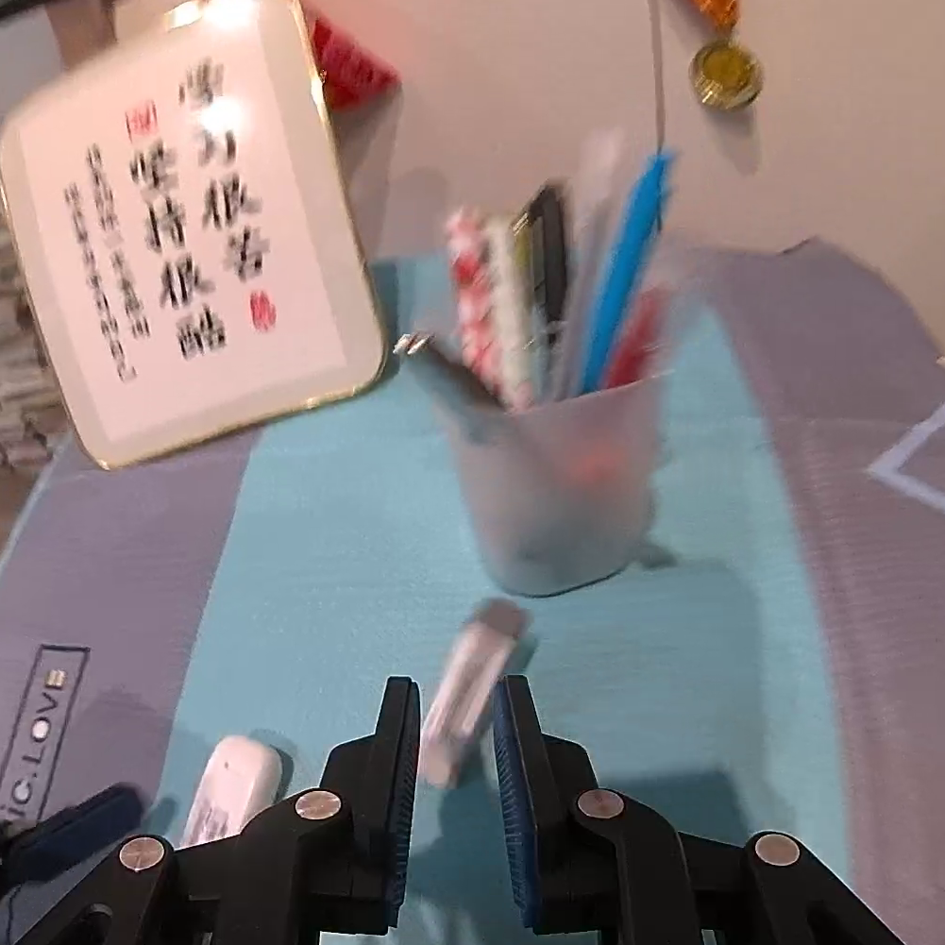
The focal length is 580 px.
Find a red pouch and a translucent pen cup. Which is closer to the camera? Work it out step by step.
Red pouch: pixel (356, 78), depth: about 37.9 cm
Translucent pen cup: pixel (555, 483), depth: about 16.5 cm
Depths: 16.5 < 37.9
Closer to the camera: translucent pen cup
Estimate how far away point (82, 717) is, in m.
0.215
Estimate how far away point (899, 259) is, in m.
0.412
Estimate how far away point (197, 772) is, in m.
0.195
